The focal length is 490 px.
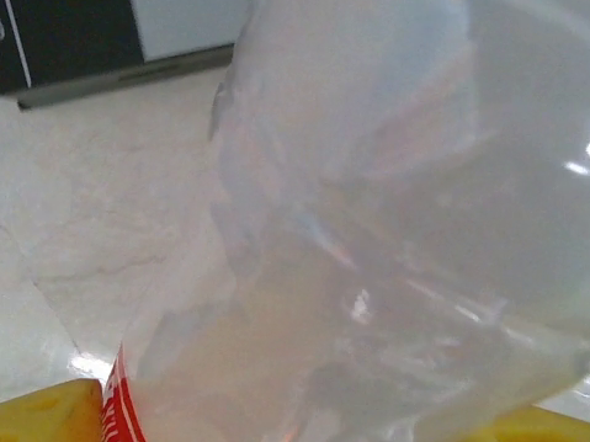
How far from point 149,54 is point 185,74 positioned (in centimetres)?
4.0

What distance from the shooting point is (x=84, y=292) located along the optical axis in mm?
205

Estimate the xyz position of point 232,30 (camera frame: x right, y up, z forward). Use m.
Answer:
(-0.022, 0.065, 0.163)

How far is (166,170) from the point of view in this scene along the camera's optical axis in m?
0.204

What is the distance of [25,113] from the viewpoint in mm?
191

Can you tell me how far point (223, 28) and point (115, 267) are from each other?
0.110 metres

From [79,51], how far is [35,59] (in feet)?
0.049

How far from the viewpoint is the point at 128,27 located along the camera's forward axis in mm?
157

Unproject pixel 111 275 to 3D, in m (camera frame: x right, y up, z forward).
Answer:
(-0.081, -0.024, 0.206)

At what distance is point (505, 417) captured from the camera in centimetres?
7.5

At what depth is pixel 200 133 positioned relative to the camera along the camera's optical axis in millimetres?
204

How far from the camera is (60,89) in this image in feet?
0.542

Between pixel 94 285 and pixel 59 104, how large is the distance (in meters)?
0.079

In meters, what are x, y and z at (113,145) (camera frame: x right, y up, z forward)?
(-0.077, 0.032, 0.199)

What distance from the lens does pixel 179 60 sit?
166 millimetres

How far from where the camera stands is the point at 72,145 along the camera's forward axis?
0.644 ft

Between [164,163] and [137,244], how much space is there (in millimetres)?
37
